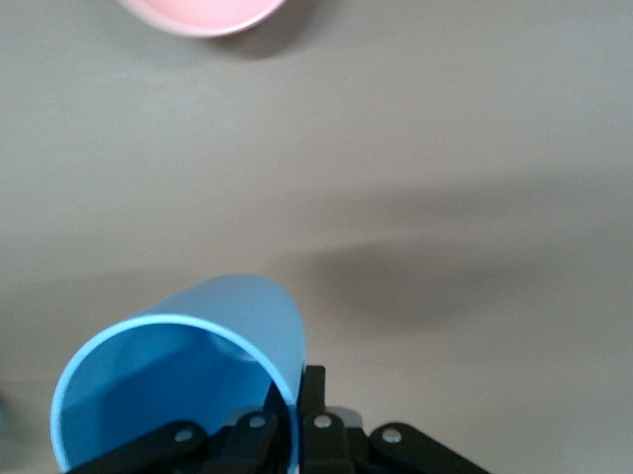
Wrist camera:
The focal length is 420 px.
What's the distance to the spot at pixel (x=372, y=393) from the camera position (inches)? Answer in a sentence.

The spot at pixel (x=372, y=393) sits about 15.2 inches away.

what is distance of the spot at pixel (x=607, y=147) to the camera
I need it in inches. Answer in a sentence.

I'd say 12.9 inches.

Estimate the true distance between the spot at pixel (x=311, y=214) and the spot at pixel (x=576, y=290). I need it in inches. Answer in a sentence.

They're about 9.5 inches apart.

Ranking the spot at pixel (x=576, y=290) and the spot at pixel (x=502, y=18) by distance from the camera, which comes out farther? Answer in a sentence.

The spot at pixel (x=576, y=290), it's more distant.

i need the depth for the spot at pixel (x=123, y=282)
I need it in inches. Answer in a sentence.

The depth is 14.4 inches.

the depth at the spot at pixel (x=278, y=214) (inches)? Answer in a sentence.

I'd estimate 13.7 inches.

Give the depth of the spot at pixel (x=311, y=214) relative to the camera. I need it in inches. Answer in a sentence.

That's 13.7 inches.

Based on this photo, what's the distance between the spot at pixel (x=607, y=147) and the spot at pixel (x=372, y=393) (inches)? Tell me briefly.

Best guess: 11.5 inches.

